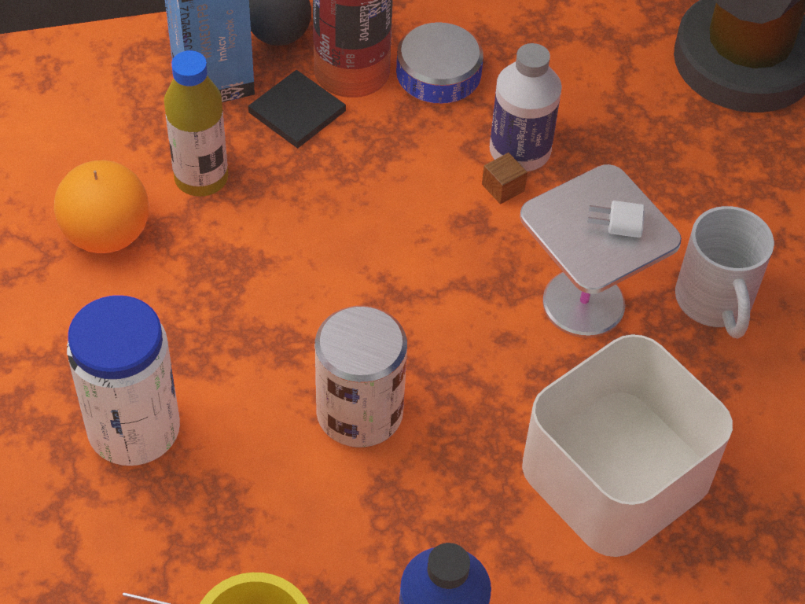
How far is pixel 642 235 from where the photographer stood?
133.5 centimetres

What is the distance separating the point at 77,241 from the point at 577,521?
1.653 feet

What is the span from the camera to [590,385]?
1339 millimetres

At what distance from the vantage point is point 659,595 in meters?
1.273

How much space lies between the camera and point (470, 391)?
4.525ft

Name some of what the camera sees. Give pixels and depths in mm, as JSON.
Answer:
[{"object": "can", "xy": [360, 375], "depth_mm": 1254}, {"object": "charger", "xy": [621, 218], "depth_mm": 1325}]

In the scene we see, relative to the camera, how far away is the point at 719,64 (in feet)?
5.143

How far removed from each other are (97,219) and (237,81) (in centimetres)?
23.3

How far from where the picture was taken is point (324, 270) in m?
1.449

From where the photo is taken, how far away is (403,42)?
1.571 m

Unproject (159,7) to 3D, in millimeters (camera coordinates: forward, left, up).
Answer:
(1786, 272, 330)

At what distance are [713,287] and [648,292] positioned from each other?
0.079 meters

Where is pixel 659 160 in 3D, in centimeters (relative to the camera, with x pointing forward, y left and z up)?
(153.9, -24.8, 13.6)

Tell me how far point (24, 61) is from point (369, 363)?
55.9cm

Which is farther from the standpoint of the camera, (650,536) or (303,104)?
(303,104)

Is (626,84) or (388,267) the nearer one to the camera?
(388,267)

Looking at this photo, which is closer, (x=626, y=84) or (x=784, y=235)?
(x=784, y=235)

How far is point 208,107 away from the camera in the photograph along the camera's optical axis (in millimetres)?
1409
